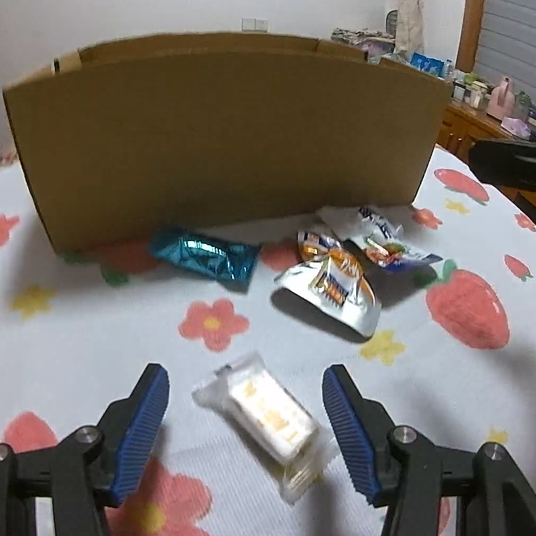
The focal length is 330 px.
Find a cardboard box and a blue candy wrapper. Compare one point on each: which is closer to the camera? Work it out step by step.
Cardboard box: at (137, 135), depth ≈ 15.8 cm
Blue candy wrapper: at (219, 259), depth ≈ 18.9 cm
Depths: 15.8 < 18.9
Closer: cardboard box
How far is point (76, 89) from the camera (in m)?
0.125
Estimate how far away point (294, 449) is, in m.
0.115
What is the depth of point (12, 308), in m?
0.167
